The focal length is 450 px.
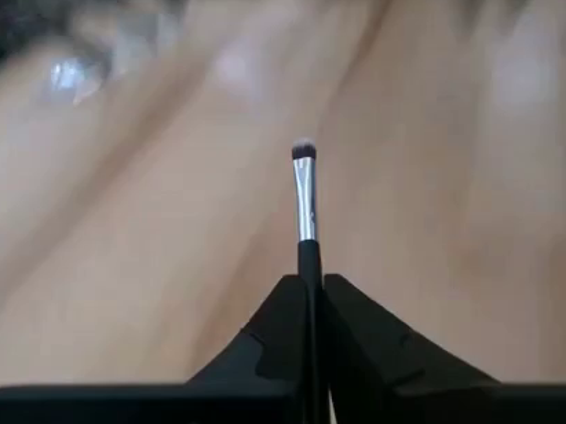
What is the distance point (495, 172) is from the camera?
202mm

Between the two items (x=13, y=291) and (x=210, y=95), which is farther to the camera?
(x=210, y=95)

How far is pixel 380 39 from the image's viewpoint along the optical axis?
0.305m

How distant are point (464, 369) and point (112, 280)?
0.574ft

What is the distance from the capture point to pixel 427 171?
211 millimetres

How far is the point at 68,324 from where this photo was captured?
0.624 ft

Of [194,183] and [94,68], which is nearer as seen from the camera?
[194,183]

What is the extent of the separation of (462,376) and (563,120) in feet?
0.664

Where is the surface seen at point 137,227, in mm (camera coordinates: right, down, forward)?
(-74, 8, 224)

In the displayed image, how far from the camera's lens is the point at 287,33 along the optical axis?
33.8cm

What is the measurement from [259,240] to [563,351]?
0.121m

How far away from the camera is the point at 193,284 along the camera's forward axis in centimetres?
19.2

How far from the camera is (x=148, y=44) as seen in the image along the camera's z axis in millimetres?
376

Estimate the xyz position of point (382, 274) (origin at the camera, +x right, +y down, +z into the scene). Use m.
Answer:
(0.039, 0.025, 0.177)

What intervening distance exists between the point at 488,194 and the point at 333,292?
0.130 metres

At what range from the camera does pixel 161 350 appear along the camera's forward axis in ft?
0.566

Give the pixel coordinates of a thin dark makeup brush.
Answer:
(306, 204)

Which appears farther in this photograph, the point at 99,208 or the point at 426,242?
the point at 99,208
